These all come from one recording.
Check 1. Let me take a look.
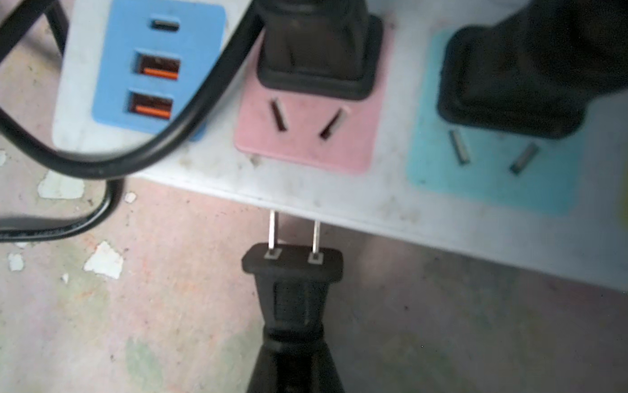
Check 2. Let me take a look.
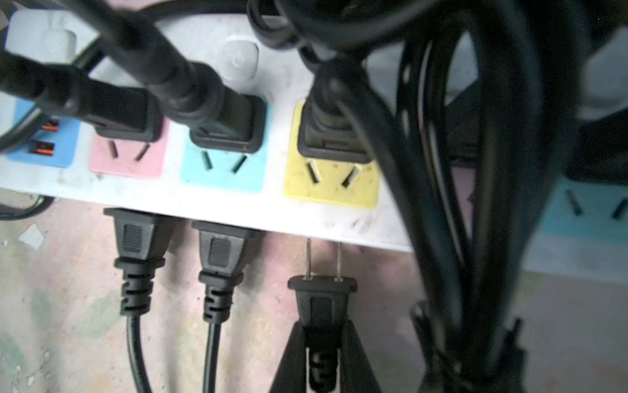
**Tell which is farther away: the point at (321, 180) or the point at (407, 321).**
the point at (407, 321)

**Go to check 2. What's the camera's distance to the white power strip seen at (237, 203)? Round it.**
0.09 metres

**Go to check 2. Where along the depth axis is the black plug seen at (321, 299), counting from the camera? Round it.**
0.08 metres

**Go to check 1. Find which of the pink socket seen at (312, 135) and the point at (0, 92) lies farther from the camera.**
the point at (0, 92)

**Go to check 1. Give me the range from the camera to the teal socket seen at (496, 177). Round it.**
0.07 metres

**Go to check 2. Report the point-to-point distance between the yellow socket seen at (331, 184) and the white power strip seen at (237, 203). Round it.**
0.04 metres

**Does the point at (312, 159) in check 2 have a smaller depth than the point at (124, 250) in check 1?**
yes

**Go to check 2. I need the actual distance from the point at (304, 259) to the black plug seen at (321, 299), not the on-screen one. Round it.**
0.03 metres

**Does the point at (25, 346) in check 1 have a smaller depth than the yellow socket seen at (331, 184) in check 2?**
no

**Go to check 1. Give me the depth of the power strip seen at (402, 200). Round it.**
0.07 metres

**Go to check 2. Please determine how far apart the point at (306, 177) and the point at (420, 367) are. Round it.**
0.09 metres

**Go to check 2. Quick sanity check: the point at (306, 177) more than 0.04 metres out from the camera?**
yes

